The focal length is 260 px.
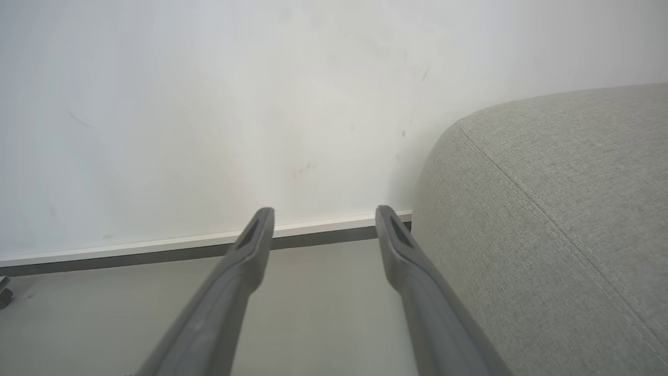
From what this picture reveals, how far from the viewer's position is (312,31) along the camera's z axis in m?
0.346

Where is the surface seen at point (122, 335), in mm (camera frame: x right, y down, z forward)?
(-425, 255, 494)

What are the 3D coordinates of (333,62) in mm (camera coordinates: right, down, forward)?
(-3, -212, 371)

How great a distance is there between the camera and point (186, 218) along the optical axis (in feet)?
1.788

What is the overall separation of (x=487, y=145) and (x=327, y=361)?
39.1 centimetres

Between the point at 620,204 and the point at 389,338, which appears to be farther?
the point at 389,338

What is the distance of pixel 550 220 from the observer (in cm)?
17.0

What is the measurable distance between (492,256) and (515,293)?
3.4cm

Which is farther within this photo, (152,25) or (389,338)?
(389,338)

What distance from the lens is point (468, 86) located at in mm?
395

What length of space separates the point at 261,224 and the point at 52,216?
0.721m

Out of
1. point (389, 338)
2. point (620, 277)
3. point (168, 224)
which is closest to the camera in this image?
point (620, 277)

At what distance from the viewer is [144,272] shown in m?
0.613

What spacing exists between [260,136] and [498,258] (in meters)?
0.385

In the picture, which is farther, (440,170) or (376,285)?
(376,285)

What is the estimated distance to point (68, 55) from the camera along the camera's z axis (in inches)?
13.74

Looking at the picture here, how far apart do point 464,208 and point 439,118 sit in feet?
0.785

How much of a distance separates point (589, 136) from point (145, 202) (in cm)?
67.1

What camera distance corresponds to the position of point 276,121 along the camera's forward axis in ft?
1.385

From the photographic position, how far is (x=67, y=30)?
1.083ft

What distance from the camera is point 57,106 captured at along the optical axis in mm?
391

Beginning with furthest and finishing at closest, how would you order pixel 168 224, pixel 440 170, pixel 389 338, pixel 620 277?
1. pixel 168 224
2. pixel 389 338
3. pixel 440 170
4. pixel 620 277

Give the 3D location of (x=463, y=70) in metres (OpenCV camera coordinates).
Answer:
(0.192, -0.208, 0.380)
